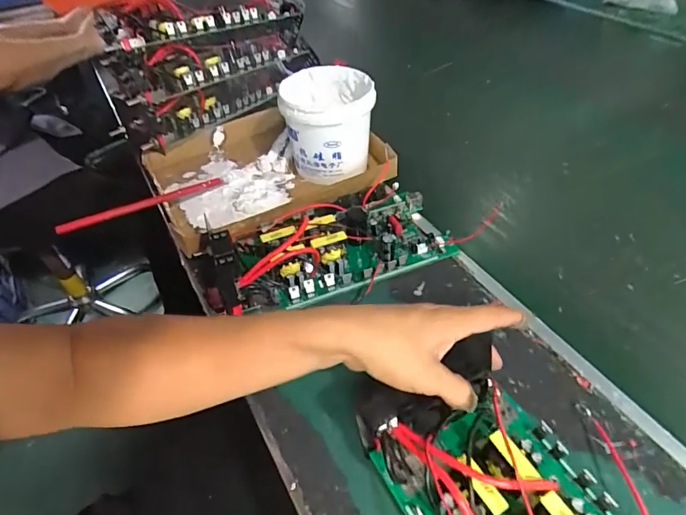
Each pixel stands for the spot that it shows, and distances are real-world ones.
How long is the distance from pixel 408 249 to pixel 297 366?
0.238m

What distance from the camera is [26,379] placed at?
0.978 feet

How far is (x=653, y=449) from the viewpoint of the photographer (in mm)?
352

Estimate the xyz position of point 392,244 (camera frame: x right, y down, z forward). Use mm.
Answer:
(55, -14, 490)

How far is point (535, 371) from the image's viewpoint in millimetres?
409

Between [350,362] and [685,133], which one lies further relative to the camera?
[685,133]

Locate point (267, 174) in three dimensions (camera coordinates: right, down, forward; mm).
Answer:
(-110, -122, 637)

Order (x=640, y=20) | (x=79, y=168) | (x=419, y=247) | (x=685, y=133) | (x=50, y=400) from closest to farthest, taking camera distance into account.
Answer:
(x=50, y=400)
(x=419, y=247)
(x=685, y=133)
(x=79, y=168)
(x=640, y=20)

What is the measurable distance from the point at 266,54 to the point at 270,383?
1.703 feet

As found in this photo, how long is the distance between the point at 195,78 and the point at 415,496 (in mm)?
588

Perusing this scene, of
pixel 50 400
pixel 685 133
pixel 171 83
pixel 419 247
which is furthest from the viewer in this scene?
pixel 685 133

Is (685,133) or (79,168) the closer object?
(685,133)

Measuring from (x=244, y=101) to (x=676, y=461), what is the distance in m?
0.697

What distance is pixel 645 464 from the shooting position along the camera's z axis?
347 millimetres

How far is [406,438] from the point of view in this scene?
31.9cm

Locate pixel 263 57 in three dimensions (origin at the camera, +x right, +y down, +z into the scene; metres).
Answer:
(-0.119, -0.299, 0.652)

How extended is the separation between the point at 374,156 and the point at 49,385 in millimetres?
487

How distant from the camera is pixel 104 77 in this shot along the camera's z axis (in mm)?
888

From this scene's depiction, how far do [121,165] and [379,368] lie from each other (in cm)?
88.3

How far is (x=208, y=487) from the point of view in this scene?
0.526 meters

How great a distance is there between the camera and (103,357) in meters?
0.340

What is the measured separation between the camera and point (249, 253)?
0.527 metres

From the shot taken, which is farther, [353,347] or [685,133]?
[685,133]
